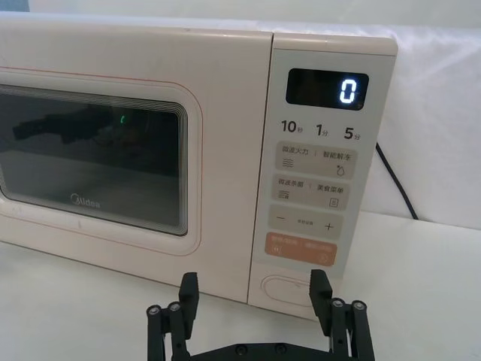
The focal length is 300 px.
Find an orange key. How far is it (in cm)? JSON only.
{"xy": [301, 247], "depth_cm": 24.6}
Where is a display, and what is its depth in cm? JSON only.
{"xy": [327, 89], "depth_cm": 19.9}
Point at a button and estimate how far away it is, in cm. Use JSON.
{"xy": [292, 287], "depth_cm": 26.3}
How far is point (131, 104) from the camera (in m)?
0.24
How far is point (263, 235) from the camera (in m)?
0.25
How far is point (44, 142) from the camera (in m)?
0.28
